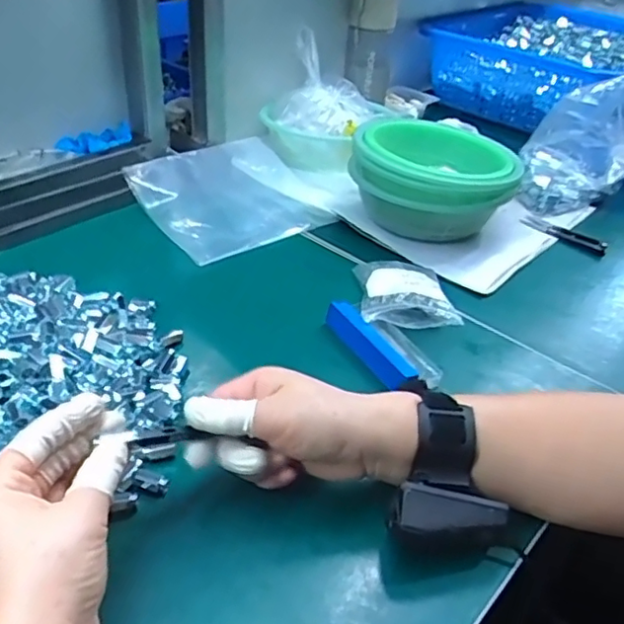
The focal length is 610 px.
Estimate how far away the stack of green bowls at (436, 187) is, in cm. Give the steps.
Endpoints: (347, 168), (525, 168)
Real size: about 20.4 cm
Size in the image = 525 - 347 = 178 px
Distance = focal length * real size / size in the image = 610 * 20.4 / 178 = 69.9 cm
